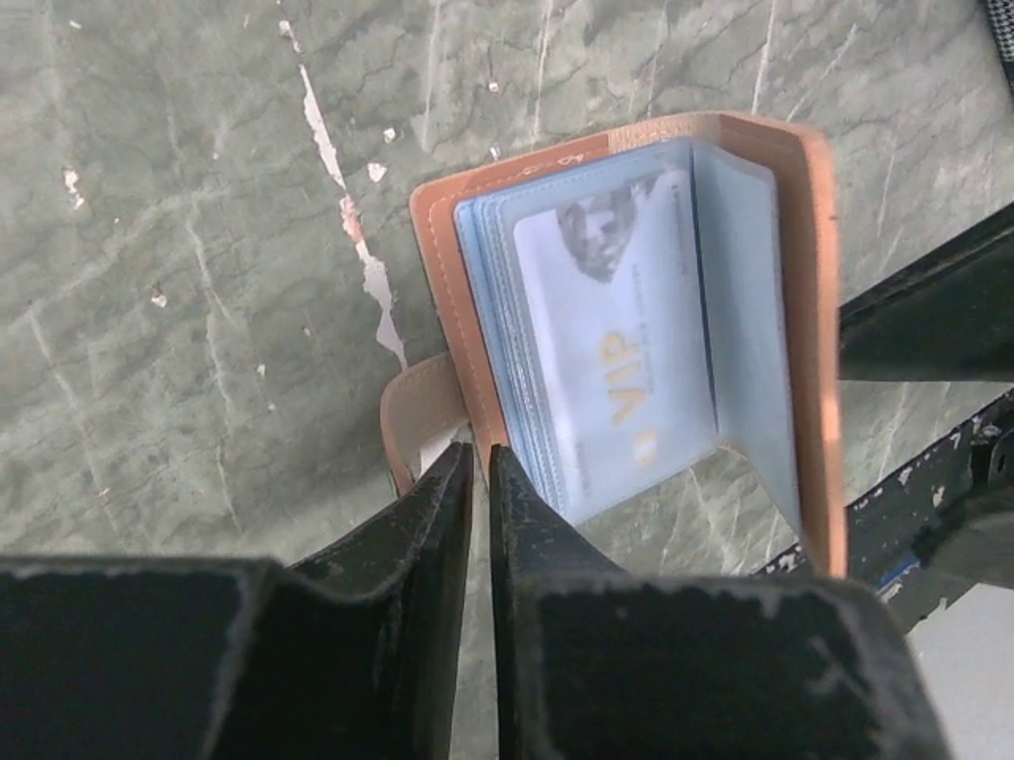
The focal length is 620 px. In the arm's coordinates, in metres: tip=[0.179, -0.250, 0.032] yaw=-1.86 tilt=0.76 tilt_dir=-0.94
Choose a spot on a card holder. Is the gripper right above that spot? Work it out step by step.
Card holder: pixel (446, 391)
Spot straight below the gripper: (473, 434)
Offset right in the picture: about -0.006 m
Offset up in the picture: about 0.013 m
Picture right, in the arm's axes = (cos(yaw), sin(yaw)) = (cos(-1.86), sin(-1.86)) = (-0.285, -0.958)
Picture up, in the arm's axes = (-sin(yaw), cos(yaw)) = (0.958, -0.285)
Move = offset right * picture right + offset up * picture up = -0.006 * (-0.285, -0.958) + 0.013 * (0.958, -0.285) = (0.014, 0.002) m
New position = tip + move = (0.179, -0.250) + (0.014, 0.002) = (0.193, -0.248) m
Length of the move = sqrt(0.014^2 + 0.002^2) = 0.014 m
Lined up (within 0.02 m)? 0.014 < 0.02, so yes
